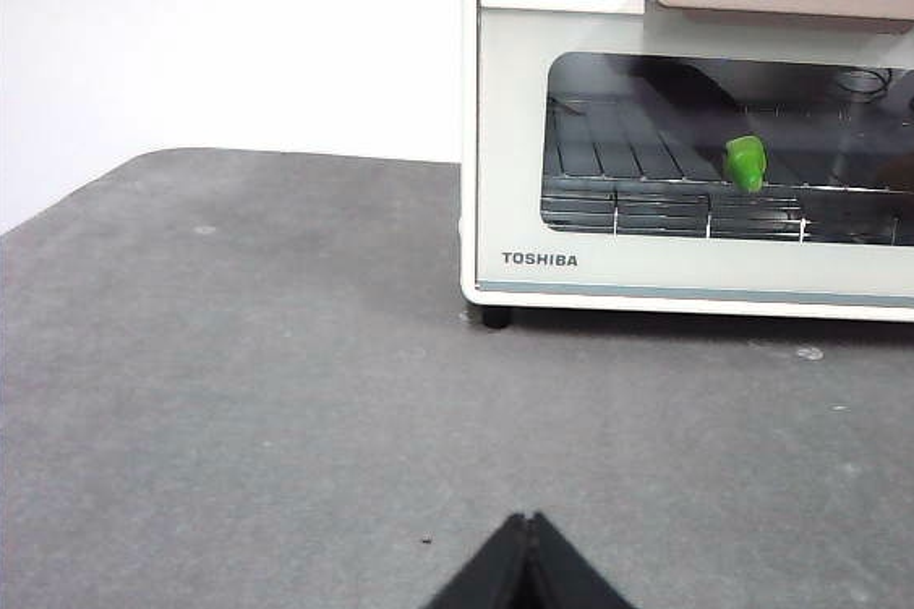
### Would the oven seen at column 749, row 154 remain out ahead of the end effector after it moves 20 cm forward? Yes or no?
yes

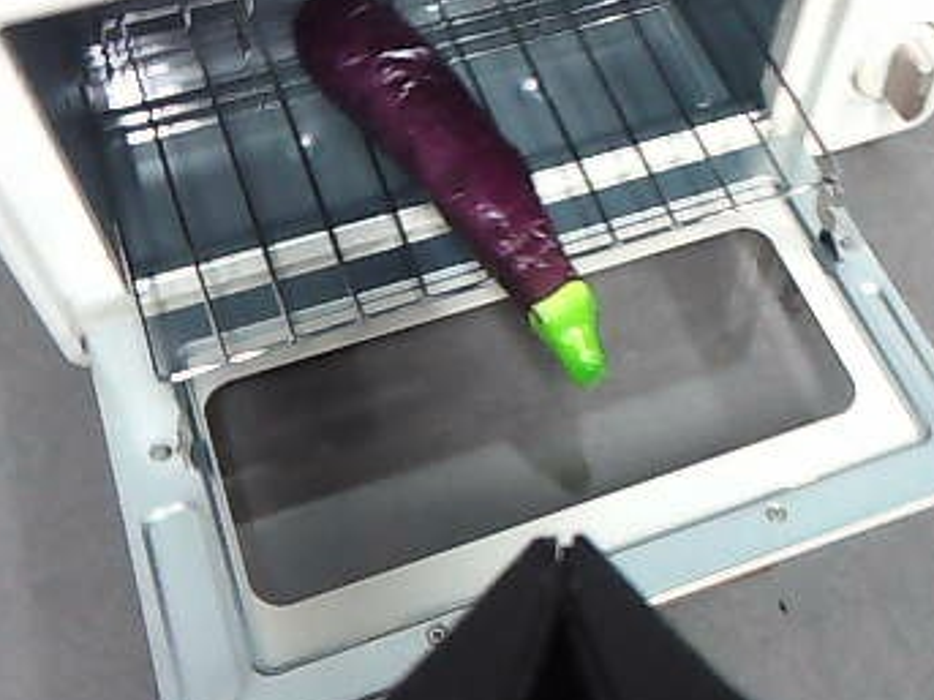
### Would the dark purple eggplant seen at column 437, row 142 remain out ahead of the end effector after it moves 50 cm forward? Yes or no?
no

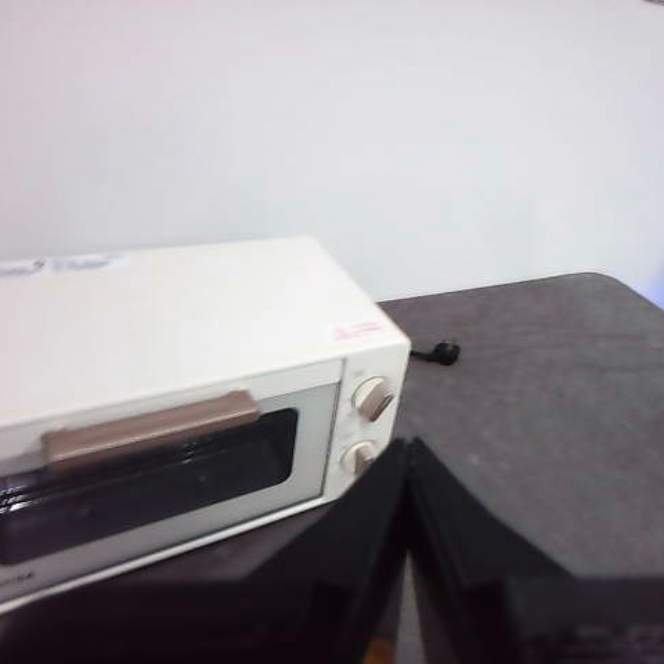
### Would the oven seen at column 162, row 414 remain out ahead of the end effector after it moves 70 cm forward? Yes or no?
no

